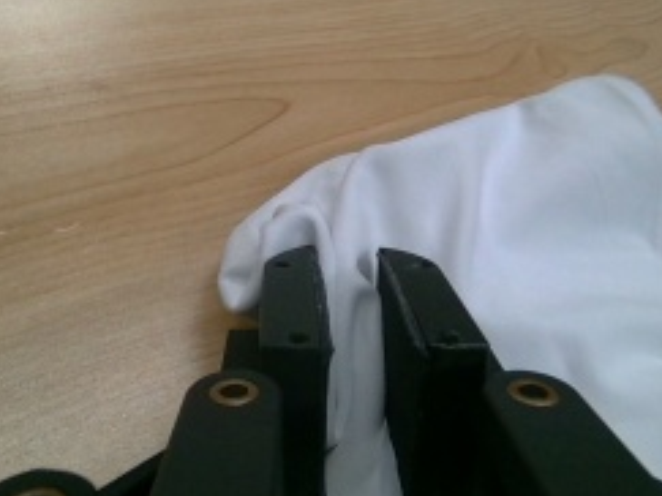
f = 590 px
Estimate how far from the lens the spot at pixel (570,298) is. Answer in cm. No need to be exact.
14cm
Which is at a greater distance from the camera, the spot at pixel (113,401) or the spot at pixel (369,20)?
the spot at pixel (369,20)
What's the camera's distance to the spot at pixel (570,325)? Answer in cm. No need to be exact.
13cm
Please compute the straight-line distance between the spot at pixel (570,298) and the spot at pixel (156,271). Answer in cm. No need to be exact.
9cm
